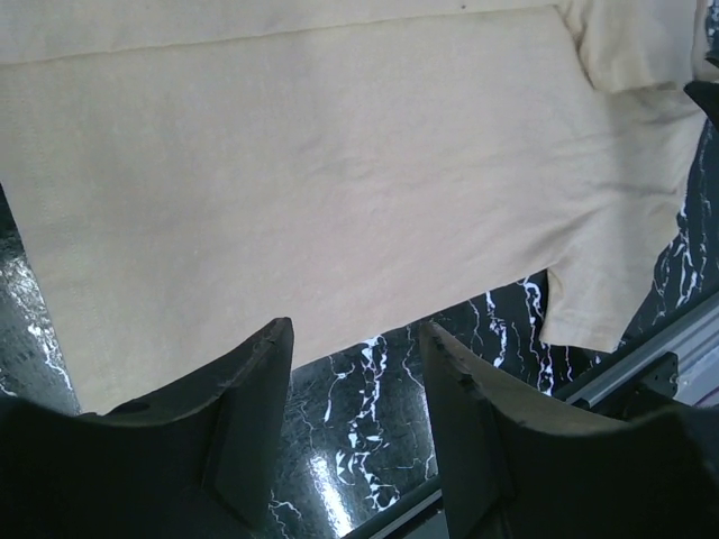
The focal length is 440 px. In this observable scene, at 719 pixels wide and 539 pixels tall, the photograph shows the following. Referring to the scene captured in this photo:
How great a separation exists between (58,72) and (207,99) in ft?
0.243

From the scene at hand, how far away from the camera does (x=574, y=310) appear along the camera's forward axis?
1.512ft

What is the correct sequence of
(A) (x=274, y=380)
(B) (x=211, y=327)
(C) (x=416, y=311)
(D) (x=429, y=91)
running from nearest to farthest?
(A) (x=274, y=380) → (B) (x=211, y=327) → (D) (x=429, y=91) → (C) (x=416, y=311)

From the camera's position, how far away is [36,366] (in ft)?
0.805

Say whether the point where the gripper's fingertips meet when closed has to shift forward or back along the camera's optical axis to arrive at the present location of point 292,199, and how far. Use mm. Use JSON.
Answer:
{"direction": "forward", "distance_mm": 147}

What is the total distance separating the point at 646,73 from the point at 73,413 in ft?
1.787

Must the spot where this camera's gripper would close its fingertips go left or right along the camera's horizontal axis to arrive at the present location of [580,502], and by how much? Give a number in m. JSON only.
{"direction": "right", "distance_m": 0.027}

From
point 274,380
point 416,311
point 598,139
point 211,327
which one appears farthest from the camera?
point 598,139

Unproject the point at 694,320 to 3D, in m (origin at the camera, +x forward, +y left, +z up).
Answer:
(0.597, -0.460, -0.065)

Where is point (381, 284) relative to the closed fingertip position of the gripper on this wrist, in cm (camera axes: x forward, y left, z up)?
(19.4, -1.8, 1.1)

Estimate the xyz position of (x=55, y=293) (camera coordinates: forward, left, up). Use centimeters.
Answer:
(24.3, 17.1, -1.1)

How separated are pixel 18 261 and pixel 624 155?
520 mm

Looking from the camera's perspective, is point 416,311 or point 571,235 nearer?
point 416,311

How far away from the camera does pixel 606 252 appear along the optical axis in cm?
46.9

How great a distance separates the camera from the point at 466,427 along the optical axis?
0.290ft

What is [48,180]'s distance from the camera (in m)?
0.232

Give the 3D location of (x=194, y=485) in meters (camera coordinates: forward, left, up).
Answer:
(0.065, 0.025, -0.032)

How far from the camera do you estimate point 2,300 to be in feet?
0.762

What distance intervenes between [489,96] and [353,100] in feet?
0.411

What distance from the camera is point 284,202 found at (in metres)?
0.294

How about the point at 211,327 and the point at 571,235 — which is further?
the point at 571,235

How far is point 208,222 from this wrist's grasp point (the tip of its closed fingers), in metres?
0.164

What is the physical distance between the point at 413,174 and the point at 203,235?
0.162 m

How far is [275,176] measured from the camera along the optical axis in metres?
0.288

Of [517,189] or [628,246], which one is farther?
[628,246]

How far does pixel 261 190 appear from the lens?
28.5cm

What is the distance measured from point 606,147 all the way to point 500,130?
145 mm
